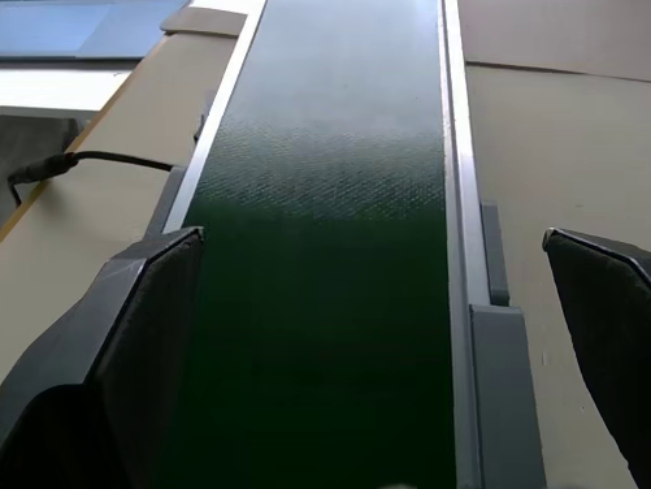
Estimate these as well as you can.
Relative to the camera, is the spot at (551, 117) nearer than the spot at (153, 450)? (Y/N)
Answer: N
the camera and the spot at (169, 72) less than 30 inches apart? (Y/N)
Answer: Y
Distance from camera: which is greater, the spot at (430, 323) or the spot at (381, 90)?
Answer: The spot at (381, 90)
